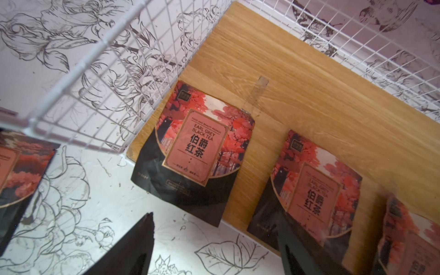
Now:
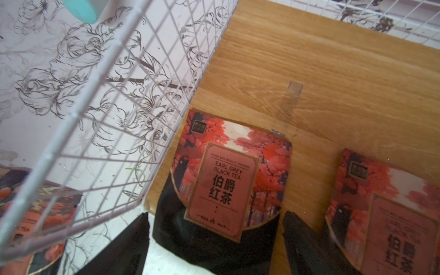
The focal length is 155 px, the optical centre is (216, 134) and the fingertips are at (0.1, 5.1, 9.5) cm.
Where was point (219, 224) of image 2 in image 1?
[191, 171]
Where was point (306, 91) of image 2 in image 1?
[271, 85]
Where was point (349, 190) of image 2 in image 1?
[289, 158]
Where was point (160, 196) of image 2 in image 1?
[142, 146]
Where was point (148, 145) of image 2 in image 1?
[135, 106]
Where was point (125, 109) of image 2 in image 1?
[117, 71]
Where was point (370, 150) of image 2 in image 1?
[307, 134]
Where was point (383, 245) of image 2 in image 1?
[304, 196]
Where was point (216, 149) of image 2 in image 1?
[196, 115]
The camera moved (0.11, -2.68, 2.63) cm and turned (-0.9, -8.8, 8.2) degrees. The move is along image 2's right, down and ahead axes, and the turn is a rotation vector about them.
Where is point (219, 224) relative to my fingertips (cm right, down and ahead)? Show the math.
In image 1: (191, 171)
Lens distortion: small
Without the rotation = (191, 171) rotated by (0.9, 8.8, -8.2) degrees = (220, 170)
Parallax in y = 170 - 224 = -54 px
Pixels from centre = 170 - 134 = 36 px
Depth = (focal length * move down - pixels from centre * move ahead) / parallax = (155 * (-2.68) - 36 * 2.63) / (-54) = (-415.4 - 94.68) / (-54) = -510.08 / (-54) = 9.4 cm
Right of the camera: about 0.2 cm
Down from the camera: about 5.1 cm
Offset = (right, down, depth) - fingertips = (0.2, 5.1, 9.4) - (0.1, 5.1, 9.5) = (0.1, 0.0, -0.1) cm
Between the fingers? yes
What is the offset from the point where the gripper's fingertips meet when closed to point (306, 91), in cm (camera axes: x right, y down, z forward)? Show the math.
In image 1: (271, 85)
Lens distortion: small
Without the rotation = (271, 85) rotated by (0.9, 8.8, -8.2) degrees = (291, 69)
Parallax in y = 69 - 91 = -22 px
Pixels from centre = 69 - 134 = -65 px
Depth = (focal length * move down - pixels from centre * move ahead) / parallax = (155 * (-2.68) - (-65) * 2.63) / (-22) = (-415.4 - (-170.95)) / (-22) = -244.45 / (-22) = 11.1 cm
Right of the camera: about 6.5 cm
Down from the camera: about -2.9 cm
Offset = (right, down, depth) - fingertips = (6.5, -2.9, 11.1) - (0.1, 5.1, 9.5) = (6.4, -8.0, 1.6) cm
Between the fingers? no
